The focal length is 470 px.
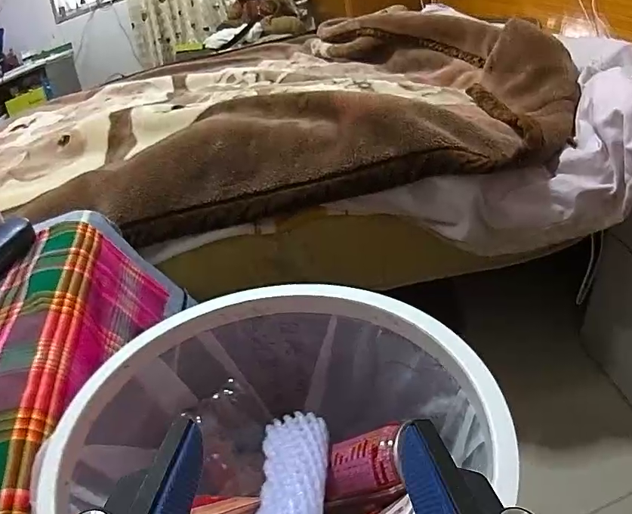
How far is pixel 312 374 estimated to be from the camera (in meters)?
0.318

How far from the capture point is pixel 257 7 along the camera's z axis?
230.0cm

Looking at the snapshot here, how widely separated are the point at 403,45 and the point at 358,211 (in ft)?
2.399

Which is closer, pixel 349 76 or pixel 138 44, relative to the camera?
pixel 349 76

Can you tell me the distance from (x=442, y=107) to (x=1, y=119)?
2452mm

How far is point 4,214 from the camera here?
2.308ft

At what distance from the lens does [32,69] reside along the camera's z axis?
2.017 metres

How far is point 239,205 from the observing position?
2.088 ft

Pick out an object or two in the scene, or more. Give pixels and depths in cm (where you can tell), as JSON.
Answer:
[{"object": "red can", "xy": [365, 458], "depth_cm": 23.9}, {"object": "white foam net", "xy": [290, 496]}, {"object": "bin", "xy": [490, 420], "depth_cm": 19.4}]

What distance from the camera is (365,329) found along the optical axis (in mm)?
282

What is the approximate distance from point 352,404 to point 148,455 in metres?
0.144

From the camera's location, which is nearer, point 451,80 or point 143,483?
point 143,483

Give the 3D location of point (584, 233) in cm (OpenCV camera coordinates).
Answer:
(38.1, -4.4, 58.3)

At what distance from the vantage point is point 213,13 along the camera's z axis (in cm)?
236.4

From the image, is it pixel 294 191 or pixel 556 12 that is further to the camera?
pixel 556 12

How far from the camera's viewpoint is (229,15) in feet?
7.743

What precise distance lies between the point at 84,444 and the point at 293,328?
15.1 centimetres

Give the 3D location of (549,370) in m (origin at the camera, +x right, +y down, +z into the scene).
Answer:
(0.462, 0.208, 0.813)
